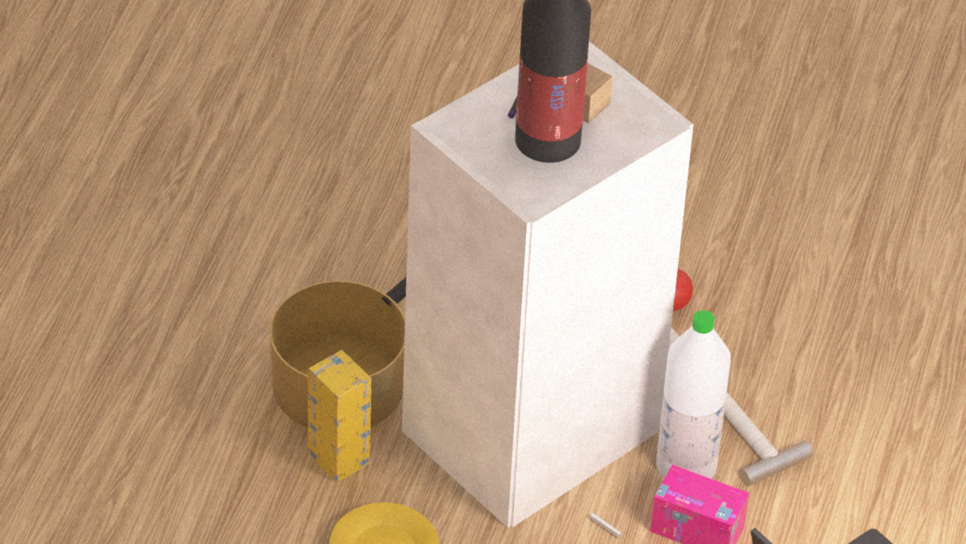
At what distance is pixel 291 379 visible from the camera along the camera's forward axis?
5.172m

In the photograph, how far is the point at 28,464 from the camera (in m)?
5.163

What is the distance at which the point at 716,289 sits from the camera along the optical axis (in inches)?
214.52

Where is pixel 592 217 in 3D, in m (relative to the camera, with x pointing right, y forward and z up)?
(0.145, 4.762, 0.071)

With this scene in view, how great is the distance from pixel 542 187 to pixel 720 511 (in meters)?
0.611

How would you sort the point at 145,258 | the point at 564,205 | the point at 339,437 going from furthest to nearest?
the point at 145,258 → the point at 339,437 → the point at 564,205

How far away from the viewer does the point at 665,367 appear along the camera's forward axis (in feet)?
16.879

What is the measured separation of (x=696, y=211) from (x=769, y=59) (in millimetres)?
372

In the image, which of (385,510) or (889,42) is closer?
(385,510)

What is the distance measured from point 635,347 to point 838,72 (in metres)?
0.923

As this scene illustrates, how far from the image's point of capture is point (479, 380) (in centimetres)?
497.0

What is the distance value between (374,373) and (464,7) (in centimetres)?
92.3

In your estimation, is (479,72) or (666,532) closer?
(666,532)

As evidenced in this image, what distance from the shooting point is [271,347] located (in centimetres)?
519.5

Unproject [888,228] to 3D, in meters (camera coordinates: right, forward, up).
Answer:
(0.625, 5.550, 0.067)

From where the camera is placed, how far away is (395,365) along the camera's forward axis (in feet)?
16.994

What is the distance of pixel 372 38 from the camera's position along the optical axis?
19.040 ft
